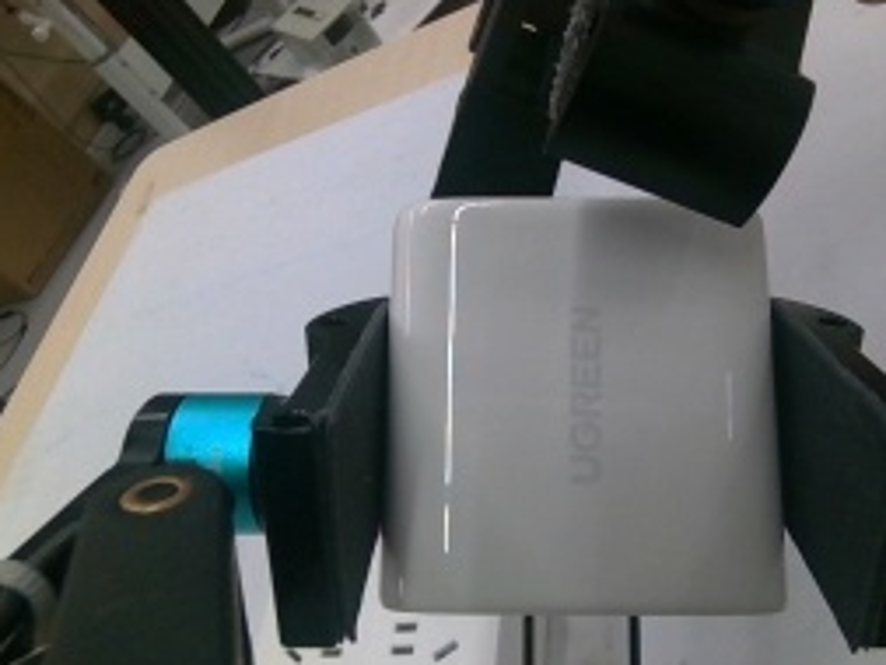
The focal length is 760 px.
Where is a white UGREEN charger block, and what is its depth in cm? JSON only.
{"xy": [583, 502], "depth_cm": 9.0}
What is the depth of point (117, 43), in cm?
202.1
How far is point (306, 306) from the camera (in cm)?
38.3
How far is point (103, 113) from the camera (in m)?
2.744
